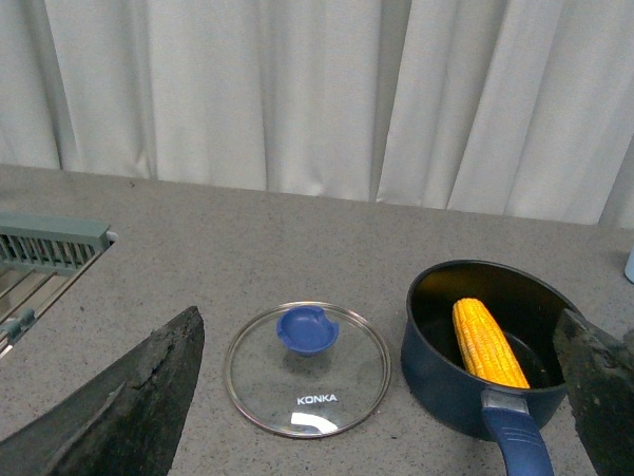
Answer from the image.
Work out how far the gripper fingertips are from the pot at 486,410. Measure in inches. Tell me briefly. approx 10.2 in
How far must I translate sideways so my jaws align with the cob (inches)? Tell me briefly. Best guess: 5.0 in to the right.
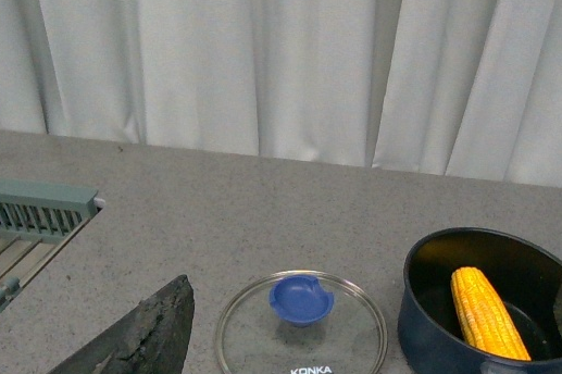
Work out how far the gripper fingertips are from the lid at 301,338. Measure in inches. Tell me briefly. approx 13.5 in
How far must I translate sideways so my jaws align with the cob (inches)? Tell me briefly. Best guess: 5.0 in to the right.
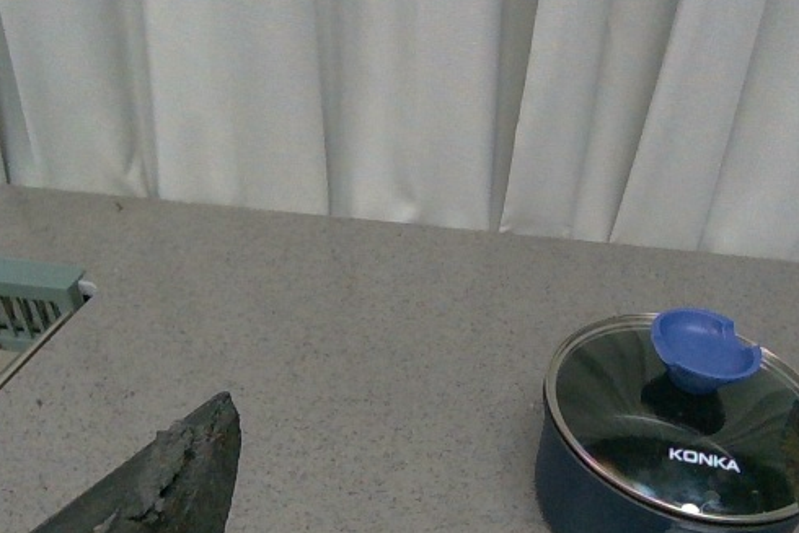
Work out how far the gripper fingertips are from the pot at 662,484. Measure in inches. Tell me briefly. approx 10.1 in
How far must I translate sideways so my jaws align with the lid at 698,455 (inches)? Tell me briefly. Best guess: 4.9 in to the right.
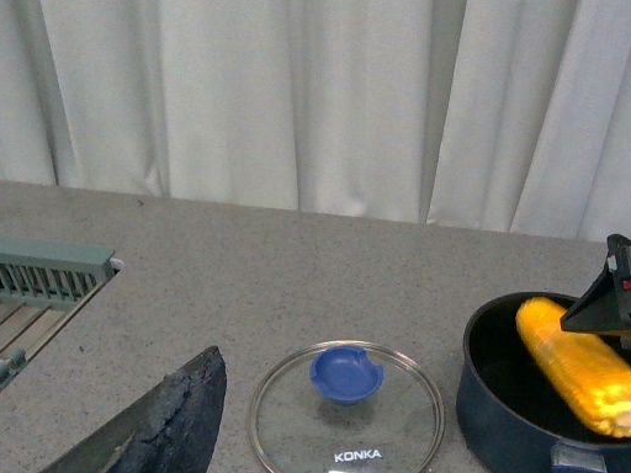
Work out how far the gripper fingertips are from the pot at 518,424. Measure in inches. Tell me briefly. approx 10.2 in
How far must I translate sideways so my jaws align with the cob (inches)? Tell me briefly. Best guess: 5.3 in to the right.
